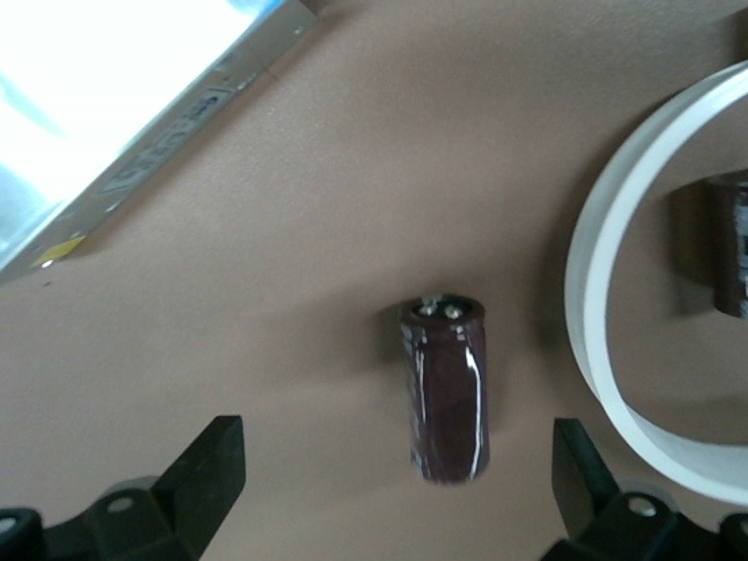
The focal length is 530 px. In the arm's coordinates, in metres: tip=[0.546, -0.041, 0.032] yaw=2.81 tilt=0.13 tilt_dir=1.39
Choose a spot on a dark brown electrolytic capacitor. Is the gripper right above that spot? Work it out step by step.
Dark brown electrolytic capacitor: at (445, 388)
Spot straight below the gripper: (402, 385)
Offset right in the image ≈ 0.016 m
Offset up in the image ≈ 0.012 m
Image right, in the arm's axes = (cos(yaw), sin(yaw)) = (cos(2.81), sin(2.81)) = (-0.946, 0.326)
Image up, in the arm's axes = (-sin(yaw), cos(yaw)) = (-0.326, -0.946)
Move = offset right · image right + offset up · image up = 0.016 · (-0.946, 0.326) + 0.012 · (-0.326, -0.946) = (-0.019, -0.006) m
New position = tip + move = (0.546, -0.041) + (-0.019, -0.006) = (0.527, -0.047) m
Length of the move = √((-0.019)² + (-0.006)²) = 0.01992 m
Lined up (within 0.02 m)? 0.01992 < 0.02, so yes
